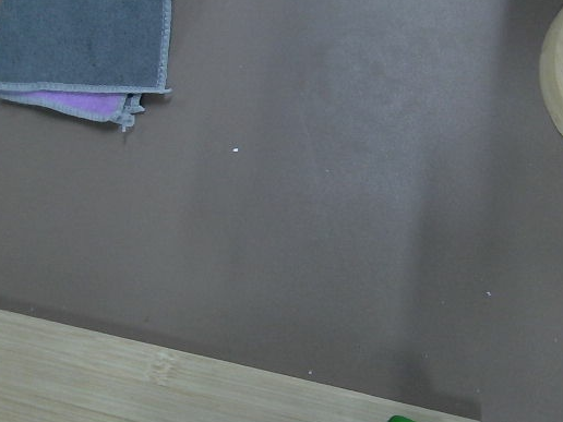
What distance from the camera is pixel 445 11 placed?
347 millimetres

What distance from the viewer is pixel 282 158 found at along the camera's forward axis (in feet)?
1.09

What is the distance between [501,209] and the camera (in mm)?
315

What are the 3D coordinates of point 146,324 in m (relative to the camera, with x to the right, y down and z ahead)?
(-0.084, 0.071, 0.316)

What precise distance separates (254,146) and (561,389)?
237 millimetres

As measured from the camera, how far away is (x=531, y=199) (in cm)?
31.5

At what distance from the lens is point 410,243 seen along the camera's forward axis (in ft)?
1.03

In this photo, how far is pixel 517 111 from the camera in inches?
12.92

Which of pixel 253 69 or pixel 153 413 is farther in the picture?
pixel 253 69

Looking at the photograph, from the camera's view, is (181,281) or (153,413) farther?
(181,281)

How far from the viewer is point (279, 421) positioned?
282 millimetres

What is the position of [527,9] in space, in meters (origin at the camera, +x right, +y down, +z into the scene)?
(0.167, -0.137, 0.343)

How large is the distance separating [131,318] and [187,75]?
16.8cm

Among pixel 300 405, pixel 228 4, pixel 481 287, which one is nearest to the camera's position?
pixel 300 405

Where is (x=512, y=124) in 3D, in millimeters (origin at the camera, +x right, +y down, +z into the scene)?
(149, -56, 327)

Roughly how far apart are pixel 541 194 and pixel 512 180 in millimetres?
20

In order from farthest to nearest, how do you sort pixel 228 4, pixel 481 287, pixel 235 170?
1. pixel 228 4
2. pixel 235 170
3. pixel 481 287

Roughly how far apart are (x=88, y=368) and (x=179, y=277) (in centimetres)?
7.4

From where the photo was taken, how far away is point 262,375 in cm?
28.9

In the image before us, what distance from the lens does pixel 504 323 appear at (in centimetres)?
30.1

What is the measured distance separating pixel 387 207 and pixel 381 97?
2.96 inches

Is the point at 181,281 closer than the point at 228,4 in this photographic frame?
Yes

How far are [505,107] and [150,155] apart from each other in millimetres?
237
